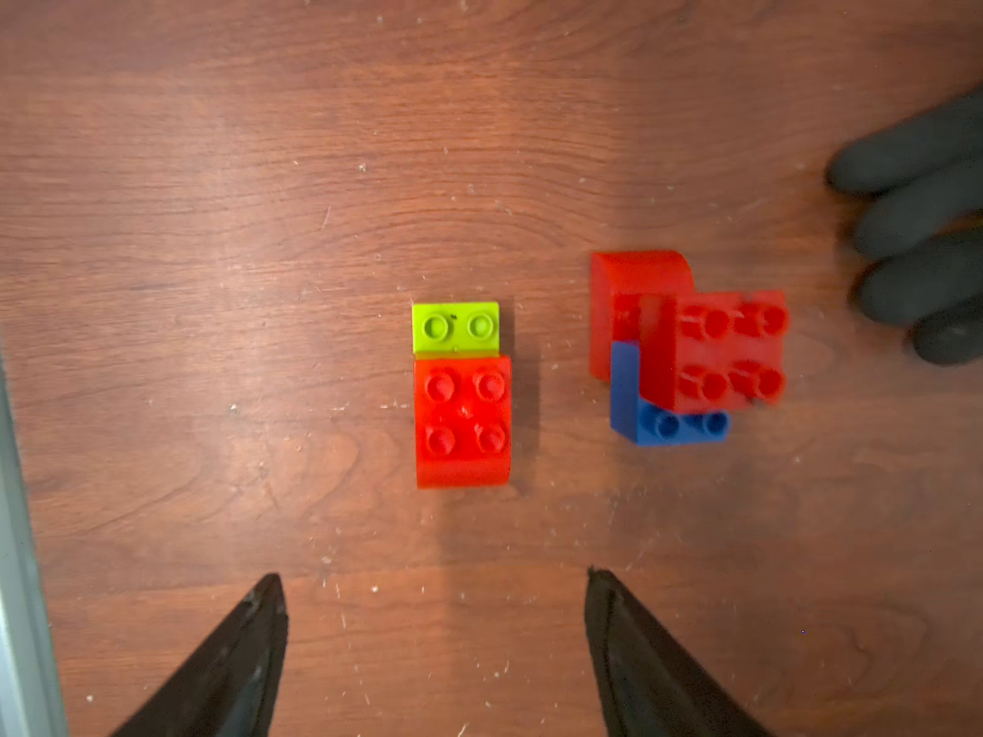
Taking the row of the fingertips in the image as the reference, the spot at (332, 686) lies below it.
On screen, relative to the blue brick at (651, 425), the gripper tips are lower.
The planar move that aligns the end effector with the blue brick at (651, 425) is 3 inches to the right and 0 inches up.
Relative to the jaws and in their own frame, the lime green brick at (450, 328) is 0 inches to the right, 1 inch up and 3 inches forward.
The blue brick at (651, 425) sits 5 inches from the camera.
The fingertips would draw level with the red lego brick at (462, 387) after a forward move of 2 inches.
